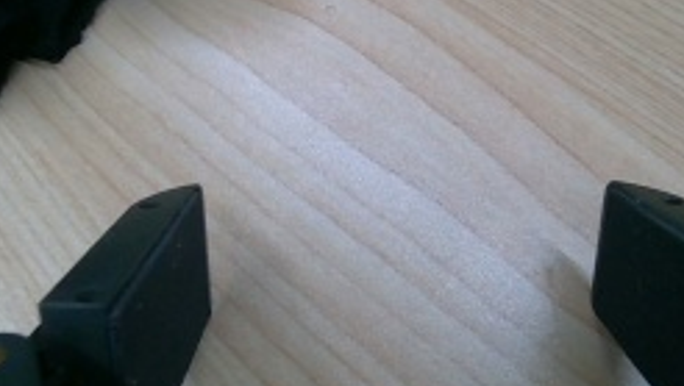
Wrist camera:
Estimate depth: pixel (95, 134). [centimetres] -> 12.2 cm from the camera.
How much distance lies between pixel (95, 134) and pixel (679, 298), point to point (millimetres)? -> Approximately 106 mm.
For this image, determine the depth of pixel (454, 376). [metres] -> It's about 0.101 m away.
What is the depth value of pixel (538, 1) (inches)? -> Depth: 5.5 in.
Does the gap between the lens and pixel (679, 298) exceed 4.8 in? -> No.
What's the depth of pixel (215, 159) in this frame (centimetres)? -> Estimated at 12.0 cm.
